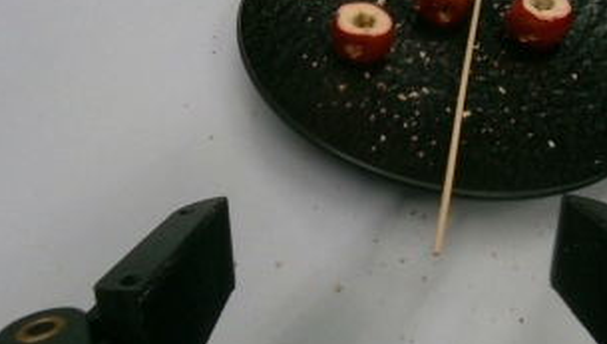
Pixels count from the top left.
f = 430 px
How far into the scene is the wooden skewer at <460, 98>, counting from the camera in centimeters? No need to be exact. Leave out the unit.
17
Give the 3D distance separating the wooden skewer at <460, 98> and point <2, 279>. Give it in centimeters. No need to be exact. Leave out the unit.
19
distance camera the round black plate at <584, 128>
Give it in centimeters. No need to be exact. Leave out the unit.
18
Which lies at a shorter distance from the camera: point <2, 279> or point <494, 12>?
point <2, 279>
Report the point-to-point distance between the round black plate at <584, 128> and point <182, 315>. Give it in centimeters. No need to be exact. Leave out the unit.
18
From the camera's point of view, which is nearer: point <588, 46> or point <502, 158>?
point <502, 158>
